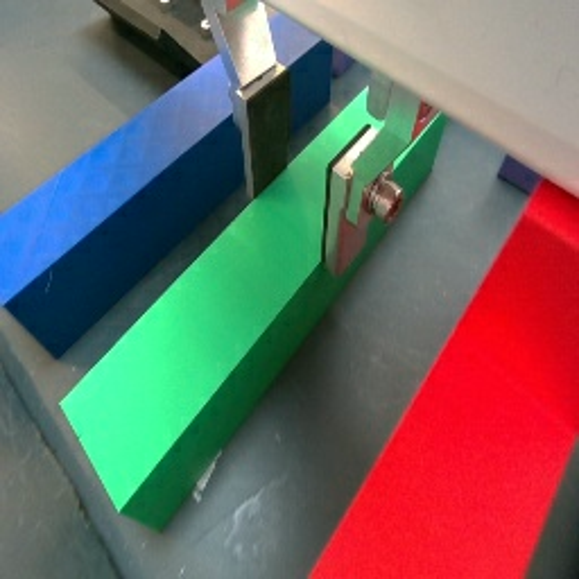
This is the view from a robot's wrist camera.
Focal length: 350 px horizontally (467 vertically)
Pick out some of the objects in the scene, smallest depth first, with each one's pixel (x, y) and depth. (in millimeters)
red rectangular block: [467, 482], 76 mm
blue rectangular block: [75, 245], 146 mm
purple block: [512, 170], 198 mm
purple block: [342, 62], 250 mm
black plastic part: [173, 37], 272 mm

